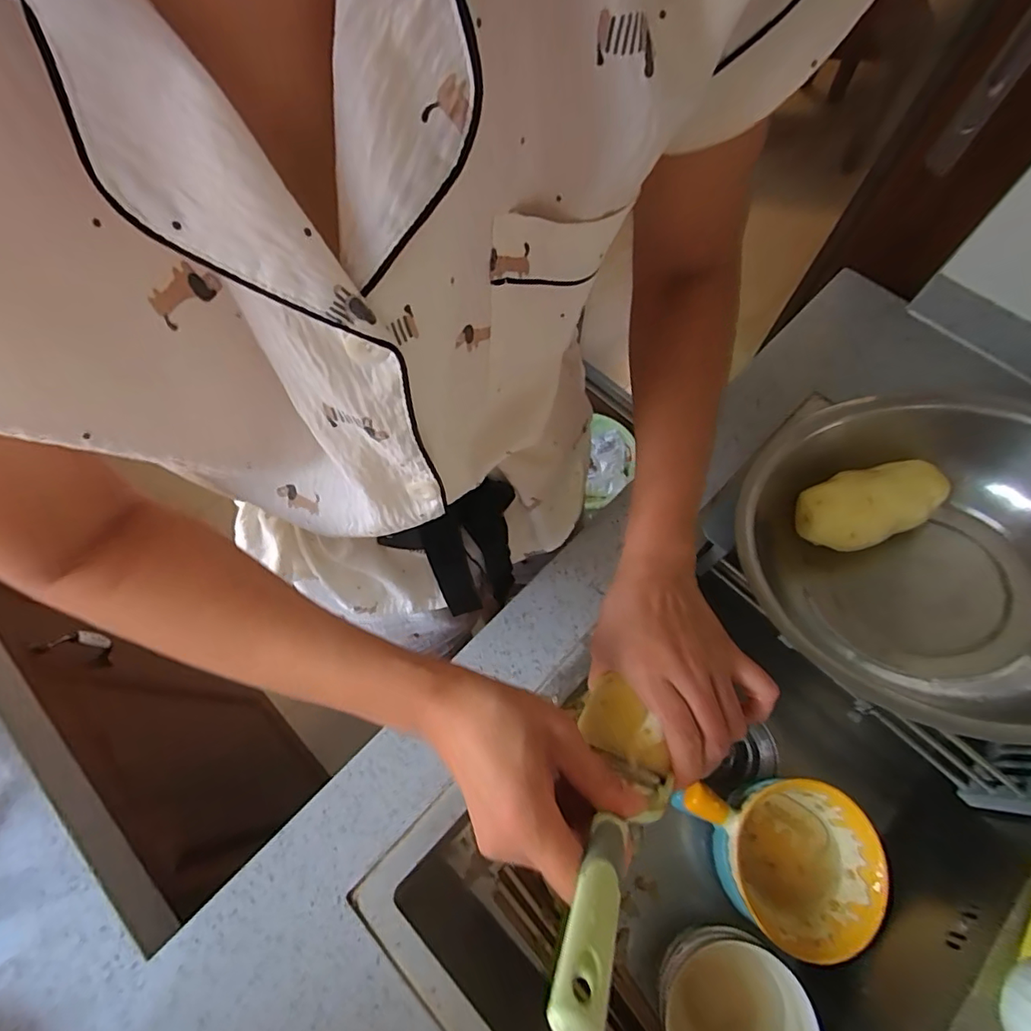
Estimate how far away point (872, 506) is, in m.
0.524
